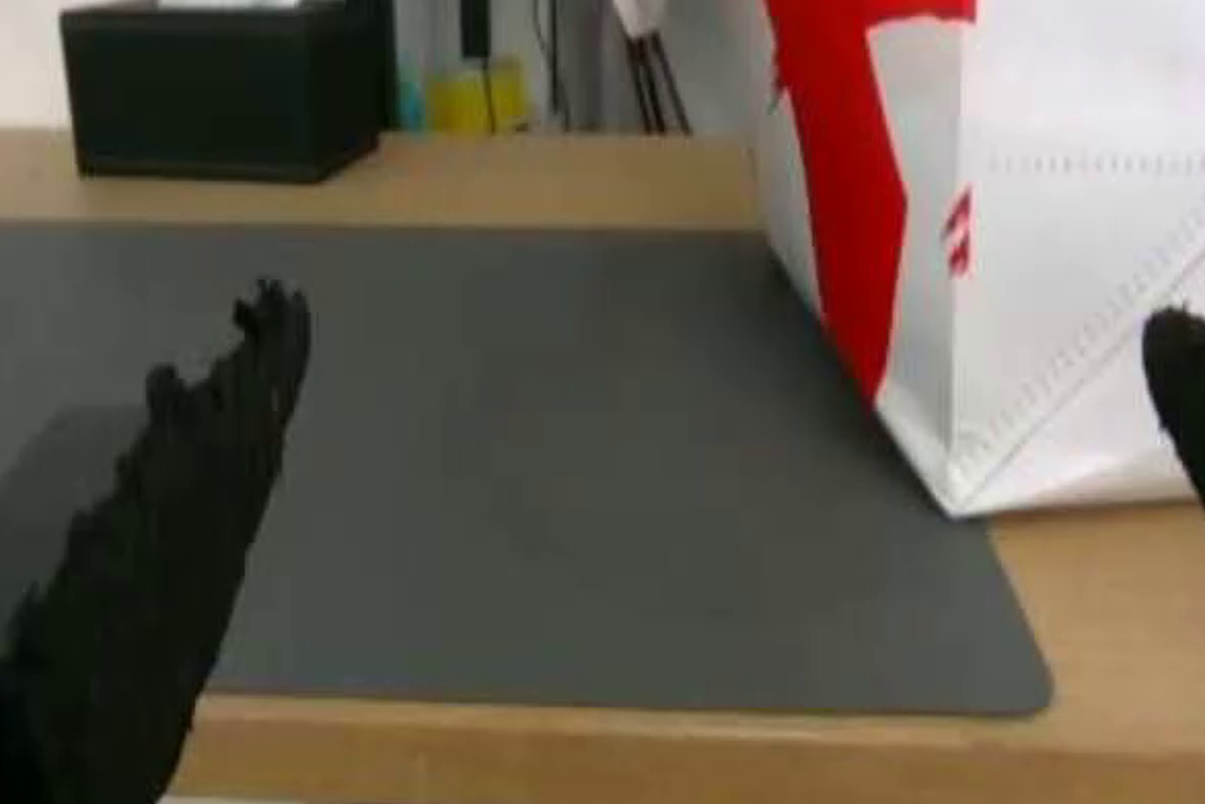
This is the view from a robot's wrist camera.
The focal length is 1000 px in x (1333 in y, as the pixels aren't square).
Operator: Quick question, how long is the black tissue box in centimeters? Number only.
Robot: 23.7
